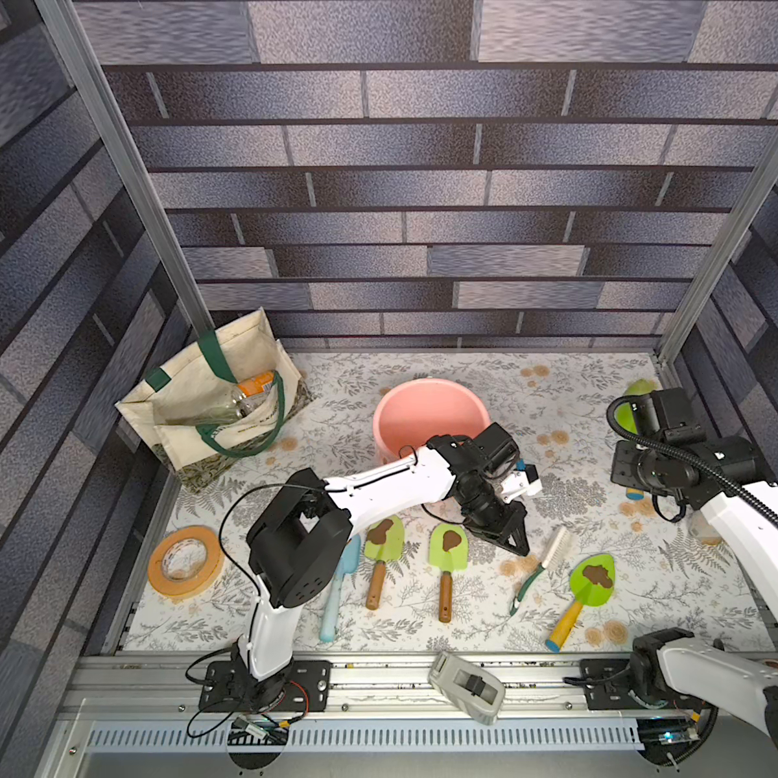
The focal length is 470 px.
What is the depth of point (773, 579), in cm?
44.3
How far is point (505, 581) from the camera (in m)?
0.866
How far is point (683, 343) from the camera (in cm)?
122.4
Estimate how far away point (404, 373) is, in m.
1.197
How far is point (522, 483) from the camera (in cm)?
78.8
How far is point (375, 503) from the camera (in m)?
0.533
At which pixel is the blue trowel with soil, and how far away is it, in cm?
(334, 594), 83.8 cm
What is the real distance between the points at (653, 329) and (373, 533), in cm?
89.0
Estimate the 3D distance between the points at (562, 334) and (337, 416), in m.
0.628
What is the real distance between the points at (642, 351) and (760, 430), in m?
0.392
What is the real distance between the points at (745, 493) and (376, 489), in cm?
38.1
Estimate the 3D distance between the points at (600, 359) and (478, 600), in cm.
70.0
